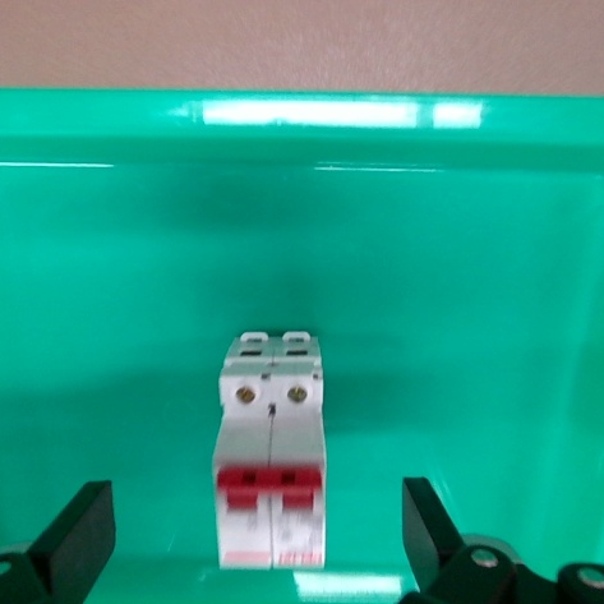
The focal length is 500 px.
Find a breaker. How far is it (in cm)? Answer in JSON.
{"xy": [271, 453], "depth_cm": 15.6}
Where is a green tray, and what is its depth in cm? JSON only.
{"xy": [594, 256], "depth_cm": 19.5}
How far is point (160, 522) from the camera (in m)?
0.243
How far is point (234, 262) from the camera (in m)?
0.201
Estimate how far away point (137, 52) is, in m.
0.177
